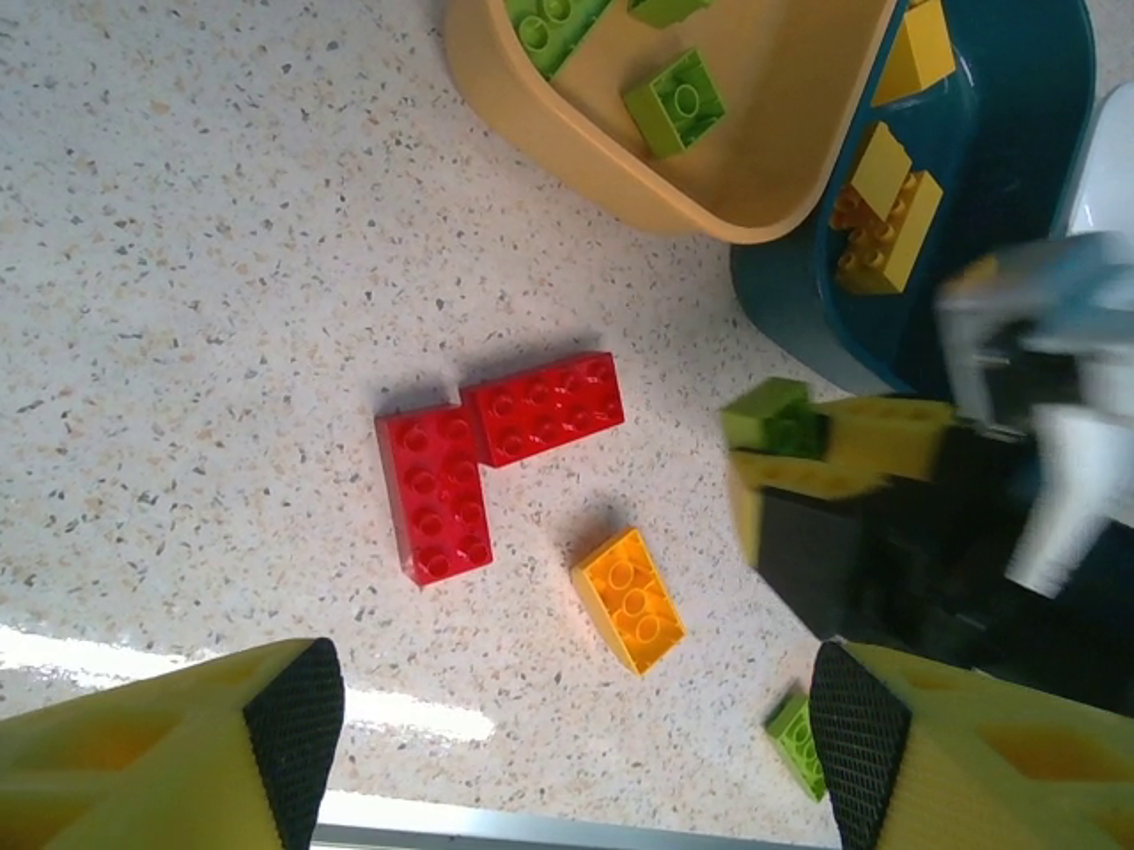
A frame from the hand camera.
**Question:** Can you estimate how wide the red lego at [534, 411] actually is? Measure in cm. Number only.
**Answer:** 3.2

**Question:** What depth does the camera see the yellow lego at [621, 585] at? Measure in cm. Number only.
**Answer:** 30.3

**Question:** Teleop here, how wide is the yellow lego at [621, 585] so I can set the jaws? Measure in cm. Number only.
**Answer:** 3.6

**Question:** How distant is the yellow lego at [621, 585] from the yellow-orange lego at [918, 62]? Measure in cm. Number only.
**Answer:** 30.2

